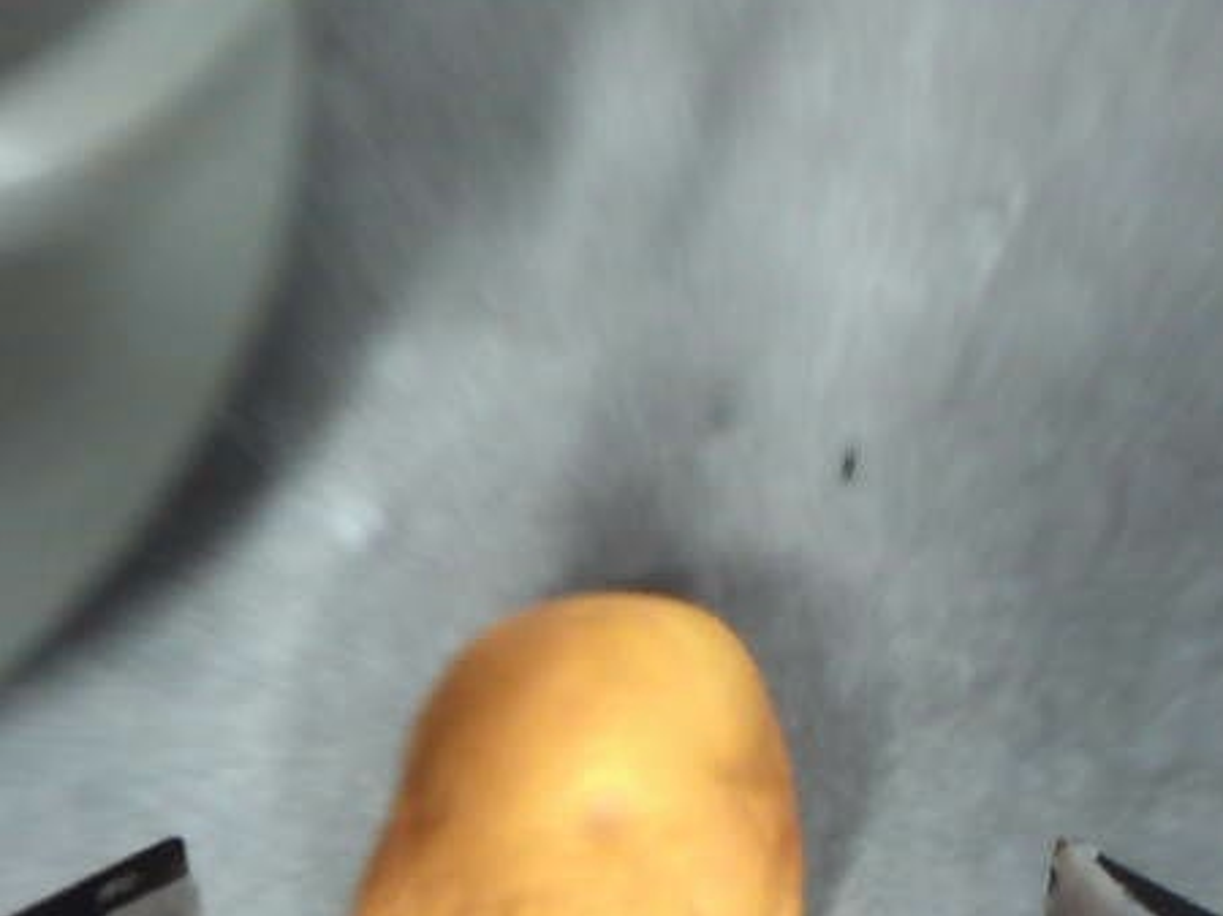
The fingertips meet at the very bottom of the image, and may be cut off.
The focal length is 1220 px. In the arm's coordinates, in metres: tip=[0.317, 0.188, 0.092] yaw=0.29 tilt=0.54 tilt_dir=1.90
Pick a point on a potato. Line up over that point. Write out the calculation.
Potato: pixel (582, 898)
Going straight down, the gripper lands at: (628, 869)
Offset right in the picture ~ -0.005 m
Offset up in the picture ~ -0.003 m
Picture right, in the arm's axes = (cos(yaw), sin(yaw)) = (cos(0.29), sin(0.29)) = (0.958, 0.286)
Picture up, in the arm's axes = (-sin(yaw), cos(yaw)) = (-0.286, 0.958)
Move = offset right * picture right + offset up * picture up = -0.005 * (0.958, 0.286) + (-0.003) * (-0.286, 0.958) = (-0.004, -0.004) m
Goal = tip + move = (0.317, 0.188) + (-0.004, -0.004) = (0.313, 0.184) m
Distance to move = sqrt((-0.004)**2 + (-0.004)**2) = 0.006 m
Lined up before the move (within 0.02 m)? 0.006 < 0.02, so yes
